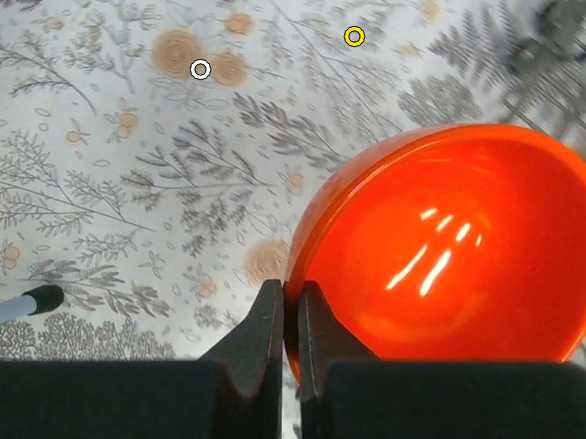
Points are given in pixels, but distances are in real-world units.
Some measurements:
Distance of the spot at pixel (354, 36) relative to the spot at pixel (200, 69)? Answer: Approx. 0.132 m.
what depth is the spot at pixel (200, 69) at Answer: Approx. 0.382 m.
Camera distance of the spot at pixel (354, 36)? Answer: Approx. 0.401 m.
